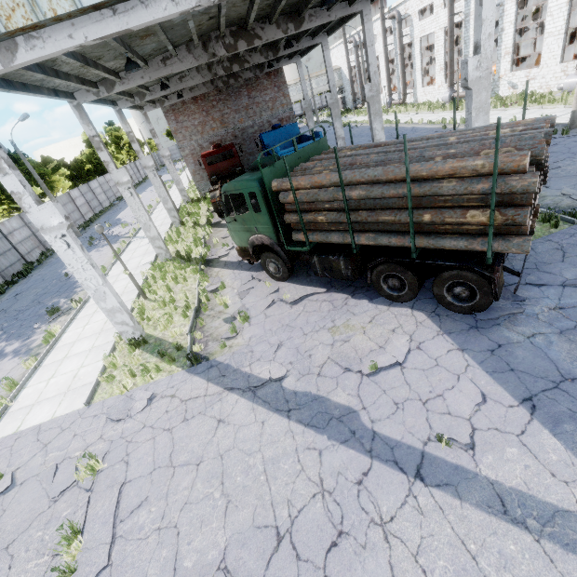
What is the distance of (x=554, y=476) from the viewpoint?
13.7ft

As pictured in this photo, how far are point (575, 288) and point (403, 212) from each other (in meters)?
4.44

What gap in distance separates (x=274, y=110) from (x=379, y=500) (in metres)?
28.6

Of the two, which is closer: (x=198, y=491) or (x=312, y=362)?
(x=198, y=491)

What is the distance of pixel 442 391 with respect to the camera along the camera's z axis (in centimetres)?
567

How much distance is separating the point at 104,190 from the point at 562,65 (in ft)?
167

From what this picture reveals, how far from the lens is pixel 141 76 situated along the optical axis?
12.4 meters

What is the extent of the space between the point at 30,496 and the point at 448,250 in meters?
10.6

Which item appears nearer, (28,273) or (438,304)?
(438,304)

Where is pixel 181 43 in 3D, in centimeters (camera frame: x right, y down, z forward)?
(-434, -1001, 1209)

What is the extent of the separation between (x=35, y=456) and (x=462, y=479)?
926cm

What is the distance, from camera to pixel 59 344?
11791 millimetres

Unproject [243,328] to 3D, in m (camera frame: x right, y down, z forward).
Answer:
(-1.38, 1.21, 9.19)

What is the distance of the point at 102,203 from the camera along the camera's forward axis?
132ft

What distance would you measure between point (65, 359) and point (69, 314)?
4286 millimetres

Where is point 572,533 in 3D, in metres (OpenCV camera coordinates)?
(3.52, 3.03, 3.68)

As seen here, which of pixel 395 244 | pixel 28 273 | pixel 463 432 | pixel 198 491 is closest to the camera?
pixel 463 432

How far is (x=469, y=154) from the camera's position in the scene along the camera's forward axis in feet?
17.9

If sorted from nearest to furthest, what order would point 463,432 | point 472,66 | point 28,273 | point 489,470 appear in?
point 489,470
point 463,432
point 472,66
point 28,273

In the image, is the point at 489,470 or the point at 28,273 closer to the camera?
the point at 489,470

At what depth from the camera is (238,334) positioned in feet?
29.5

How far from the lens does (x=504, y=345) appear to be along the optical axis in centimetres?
608

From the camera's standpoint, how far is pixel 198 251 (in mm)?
15630
